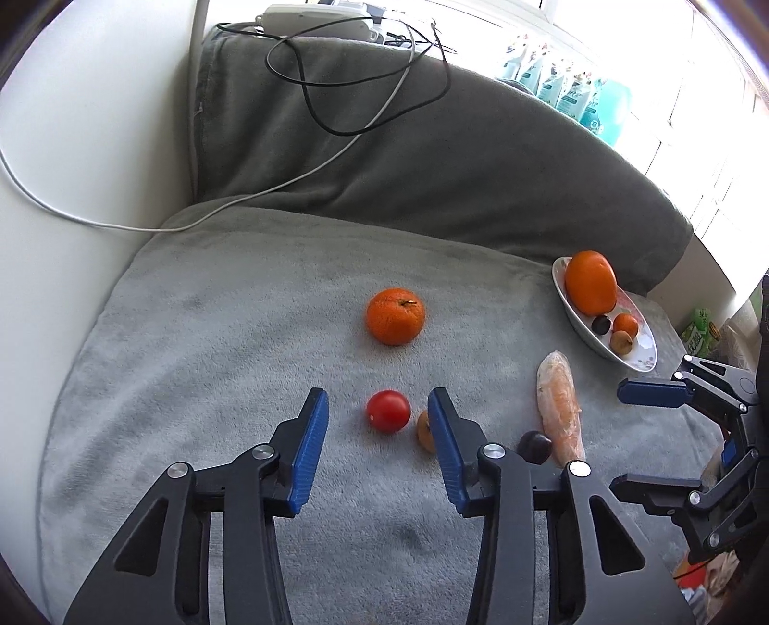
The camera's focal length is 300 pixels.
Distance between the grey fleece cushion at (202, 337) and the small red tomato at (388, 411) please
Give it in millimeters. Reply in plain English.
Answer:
As the crow flies, the grey fleece cushion at (202, 337) to the small red tomato at (388, 411) is 131 millimeters.
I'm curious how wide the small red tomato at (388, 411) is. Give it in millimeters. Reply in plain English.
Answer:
The estimated width of the small red tomato at (388, 411) is 25 millimeters.
